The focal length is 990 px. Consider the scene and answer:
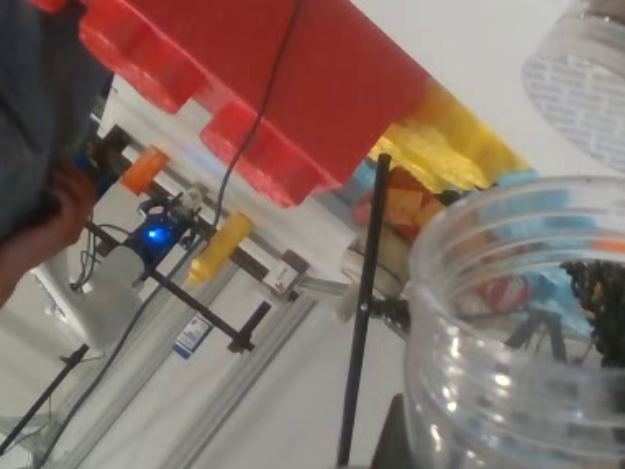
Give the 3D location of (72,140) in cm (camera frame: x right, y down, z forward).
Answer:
(-26.2, -10.3, 112.3)

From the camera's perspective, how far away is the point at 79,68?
1.08 meters

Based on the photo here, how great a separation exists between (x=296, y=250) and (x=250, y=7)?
105.9 cm

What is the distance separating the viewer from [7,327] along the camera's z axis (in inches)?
174.71

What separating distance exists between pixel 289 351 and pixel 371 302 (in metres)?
1.57

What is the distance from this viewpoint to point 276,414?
2.49 metres

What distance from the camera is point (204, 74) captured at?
3.078ft

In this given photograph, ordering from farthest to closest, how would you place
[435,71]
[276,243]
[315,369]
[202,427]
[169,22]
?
[202,427]
[315,369]
[276,243]
[169,22]
[435,71]

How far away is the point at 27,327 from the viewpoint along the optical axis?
4437 millimetres

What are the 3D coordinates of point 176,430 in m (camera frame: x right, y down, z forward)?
(-0.397, 0.576, 2.941)

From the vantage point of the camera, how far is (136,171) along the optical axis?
81.57 inches

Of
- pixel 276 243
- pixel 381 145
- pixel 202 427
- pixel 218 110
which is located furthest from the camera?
pixel 202 427

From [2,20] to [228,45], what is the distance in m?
0.27

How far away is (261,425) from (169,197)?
70.1 cm

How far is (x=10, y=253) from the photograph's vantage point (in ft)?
3.65

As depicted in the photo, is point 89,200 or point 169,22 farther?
point 89,200

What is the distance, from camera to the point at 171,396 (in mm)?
3162

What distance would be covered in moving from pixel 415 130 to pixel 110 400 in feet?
8.86

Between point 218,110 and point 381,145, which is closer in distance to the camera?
point 218,110

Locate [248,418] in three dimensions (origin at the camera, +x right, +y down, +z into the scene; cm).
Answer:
(-16.8, 48.9, 263.3)

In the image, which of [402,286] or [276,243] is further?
[276,243]

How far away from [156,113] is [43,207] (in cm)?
57.7

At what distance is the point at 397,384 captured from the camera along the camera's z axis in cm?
195.1
